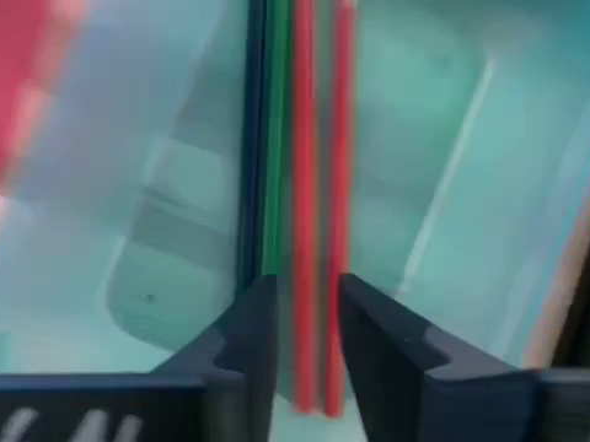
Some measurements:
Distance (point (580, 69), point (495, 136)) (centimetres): 5
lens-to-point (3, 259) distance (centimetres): 15
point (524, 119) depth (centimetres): 17
